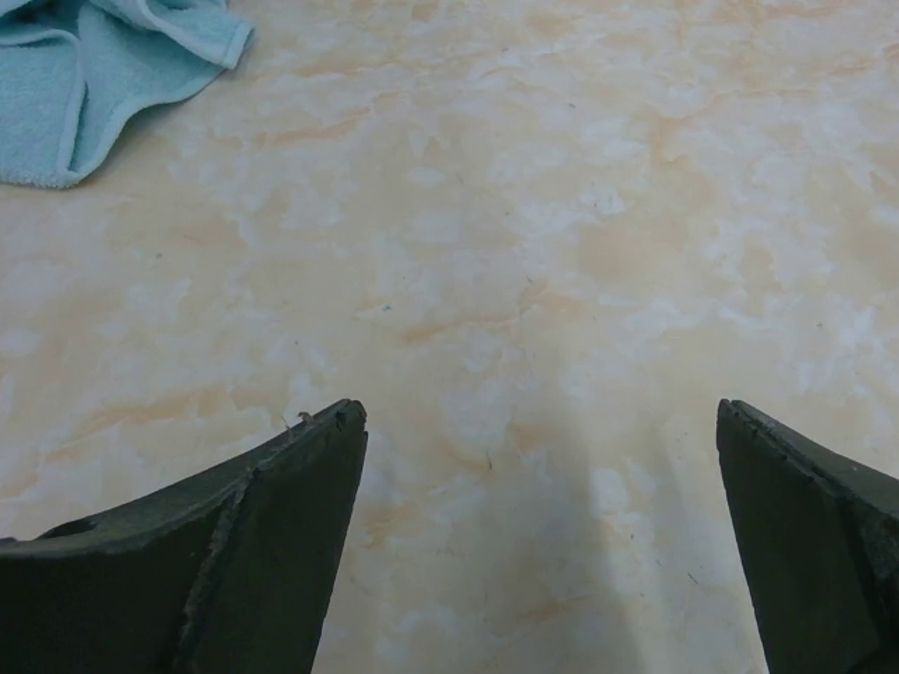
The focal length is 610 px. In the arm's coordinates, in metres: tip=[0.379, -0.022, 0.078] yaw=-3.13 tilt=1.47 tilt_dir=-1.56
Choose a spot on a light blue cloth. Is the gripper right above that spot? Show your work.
Light blue cloth: pixel (59, 70)
Going straight down, the gripper lands at: (544, 501)
Offset right in the picture ~ -0.239 m
Offset up in the picture ~ 0.211 m
Picture right, in the arm's axes = (cos(yaw), sin(yaw)) = (cos(-3.13), sin(-3.13)) = (-1.000, -0.012)
Picture up, in the arm's axes = (-sin(yaw), cos(yaw)) = (0.012, -1.000)
Move = offset right * picture right + offset up * picture up = -0.239 * (-1.000, -0.012) + 0.211 * (0.012, -1.000) = (0.242, -0.208) m
New position = tip + move = (0.379, -0.022) + (0.242, -0.208) = (0.621, -0.230) m
Length of the move = sqrt(0.242**2 + (-0.208)**2) = 0.319 m
Lined up (within 0.02 m)? 0.319 >= 0.02, so no
